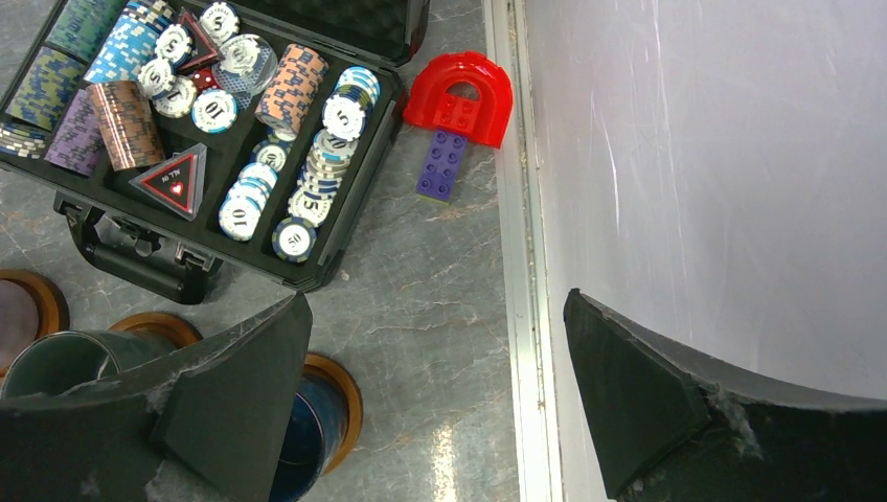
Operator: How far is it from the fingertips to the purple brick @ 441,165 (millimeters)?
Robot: 287 millimeters
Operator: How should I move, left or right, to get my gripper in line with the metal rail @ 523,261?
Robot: Right
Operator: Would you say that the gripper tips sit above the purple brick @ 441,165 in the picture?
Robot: No
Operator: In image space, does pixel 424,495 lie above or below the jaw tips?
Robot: Below
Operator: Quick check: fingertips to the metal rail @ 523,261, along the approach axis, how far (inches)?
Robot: 7.1 inches
